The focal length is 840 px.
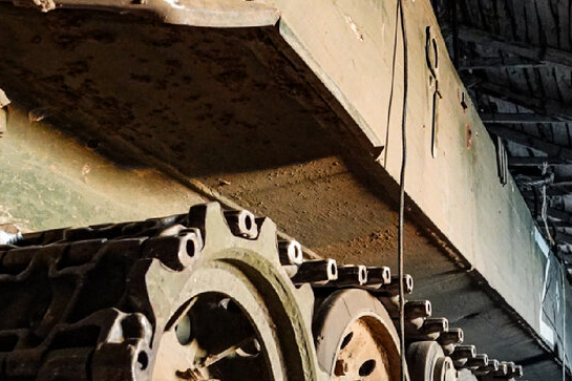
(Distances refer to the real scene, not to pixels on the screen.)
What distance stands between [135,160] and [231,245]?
0.59m

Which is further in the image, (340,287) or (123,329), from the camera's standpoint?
(340,287)

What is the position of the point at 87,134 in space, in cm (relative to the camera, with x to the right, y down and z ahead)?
(-54, -15, 239)

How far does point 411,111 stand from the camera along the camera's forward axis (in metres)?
3.47

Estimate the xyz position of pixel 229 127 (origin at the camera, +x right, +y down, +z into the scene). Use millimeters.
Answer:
(-155, -175, 2403)

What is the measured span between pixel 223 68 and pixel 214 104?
178 millimetres

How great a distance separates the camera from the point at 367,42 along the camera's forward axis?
3014mm

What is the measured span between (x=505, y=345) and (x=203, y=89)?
14.9 ft

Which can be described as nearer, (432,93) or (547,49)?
(432,93)

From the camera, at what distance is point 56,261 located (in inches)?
71.5

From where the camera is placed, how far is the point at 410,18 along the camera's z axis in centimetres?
373

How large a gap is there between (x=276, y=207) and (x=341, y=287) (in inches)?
16.0

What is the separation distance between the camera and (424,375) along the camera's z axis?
339 cm

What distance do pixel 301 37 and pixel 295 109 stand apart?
0.21m

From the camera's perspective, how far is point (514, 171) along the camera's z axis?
12432mm

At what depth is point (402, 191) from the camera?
2.55 meters

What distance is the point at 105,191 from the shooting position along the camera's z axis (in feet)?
8.29

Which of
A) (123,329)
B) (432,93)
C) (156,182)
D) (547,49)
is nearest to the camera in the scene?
(123,329)

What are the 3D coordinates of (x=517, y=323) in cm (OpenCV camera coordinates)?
(160, 92, 558)

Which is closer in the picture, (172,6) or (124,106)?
(172,6)

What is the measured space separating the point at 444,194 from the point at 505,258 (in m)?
1.71

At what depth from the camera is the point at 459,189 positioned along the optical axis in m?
4.21

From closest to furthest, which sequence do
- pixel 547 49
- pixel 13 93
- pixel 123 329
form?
pixel 123 329, pixel 13 93, pixel 547 49
